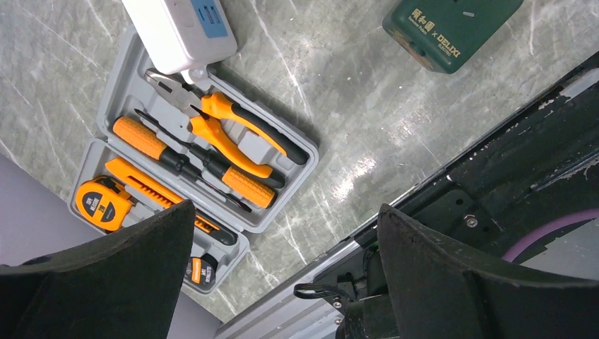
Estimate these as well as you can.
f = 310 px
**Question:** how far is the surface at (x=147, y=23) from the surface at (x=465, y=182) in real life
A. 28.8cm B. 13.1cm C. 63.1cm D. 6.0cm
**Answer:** A.

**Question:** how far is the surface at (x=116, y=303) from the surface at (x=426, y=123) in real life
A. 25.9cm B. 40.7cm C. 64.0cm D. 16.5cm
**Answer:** A.

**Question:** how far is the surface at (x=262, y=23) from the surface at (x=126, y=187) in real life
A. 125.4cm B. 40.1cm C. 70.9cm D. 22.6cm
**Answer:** D.

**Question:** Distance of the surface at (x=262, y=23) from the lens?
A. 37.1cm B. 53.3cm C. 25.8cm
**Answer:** C.

